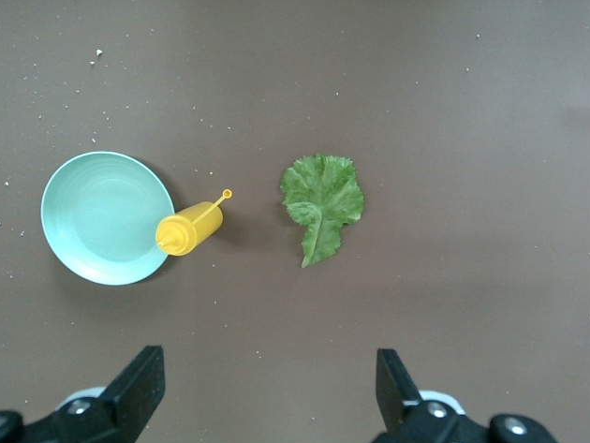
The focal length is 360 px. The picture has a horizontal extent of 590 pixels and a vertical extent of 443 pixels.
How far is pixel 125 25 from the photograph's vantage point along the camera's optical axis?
506 mm

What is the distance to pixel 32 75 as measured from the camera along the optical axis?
1.704ft

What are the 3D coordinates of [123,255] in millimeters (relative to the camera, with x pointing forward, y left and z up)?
(555, 264, -52)

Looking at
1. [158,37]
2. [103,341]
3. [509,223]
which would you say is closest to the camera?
[158,37]

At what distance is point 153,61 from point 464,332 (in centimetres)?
62.7

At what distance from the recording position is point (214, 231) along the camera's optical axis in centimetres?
55.5

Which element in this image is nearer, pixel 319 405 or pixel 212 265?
pixel 212 265

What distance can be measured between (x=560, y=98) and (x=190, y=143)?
538mm

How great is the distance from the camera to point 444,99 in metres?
0.516

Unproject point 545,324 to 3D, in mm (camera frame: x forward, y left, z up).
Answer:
(571, -402, -165)

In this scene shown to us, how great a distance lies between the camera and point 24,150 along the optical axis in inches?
21.17

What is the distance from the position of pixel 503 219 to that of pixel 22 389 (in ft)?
2.713

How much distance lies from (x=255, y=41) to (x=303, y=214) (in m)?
0.252

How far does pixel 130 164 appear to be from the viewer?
0.521 metres

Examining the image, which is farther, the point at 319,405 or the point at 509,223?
the point at 319,405

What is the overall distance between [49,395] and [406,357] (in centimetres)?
60.2

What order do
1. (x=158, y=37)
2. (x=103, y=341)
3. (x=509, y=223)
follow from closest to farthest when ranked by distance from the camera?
(x=158, y=37), (x=509, y=223), (x=103, y=341)

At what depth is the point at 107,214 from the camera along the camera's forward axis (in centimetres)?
54.7

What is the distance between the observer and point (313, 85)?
20.33 inches

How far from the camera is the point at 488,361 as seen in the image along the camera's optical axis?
583 millimetres

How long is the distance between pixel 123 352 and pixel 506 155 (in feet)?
2.210

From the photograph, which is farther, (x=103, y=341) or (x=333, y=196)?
(x=103, y=341)

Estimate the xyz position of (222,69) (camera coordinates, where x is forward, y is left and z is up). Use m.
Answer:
(0.514, 0.103, 0.215)
